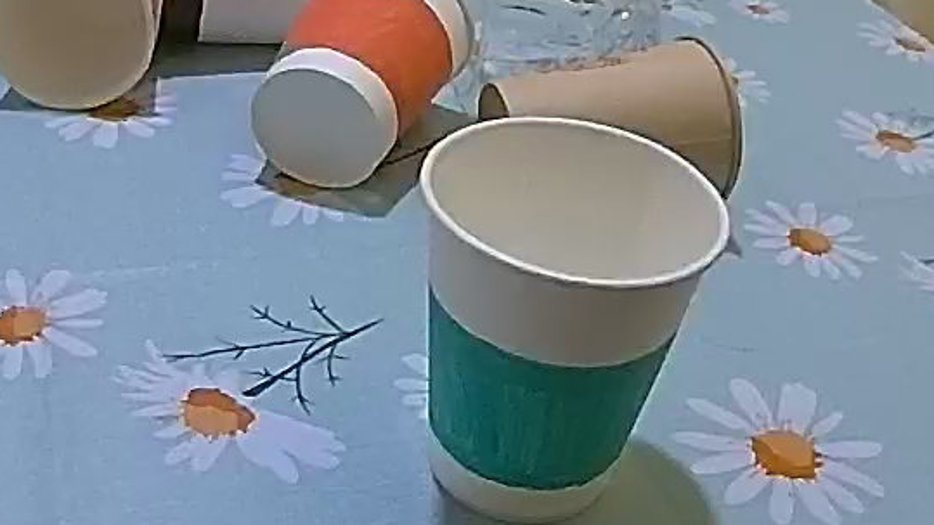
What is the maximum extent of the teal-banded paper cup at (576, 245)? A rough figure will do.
10 cm.

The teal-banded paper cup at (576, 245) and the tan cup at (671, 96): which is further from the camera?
The tan cup.

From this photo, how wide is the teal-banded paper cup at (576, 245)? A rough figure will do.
6 cm.

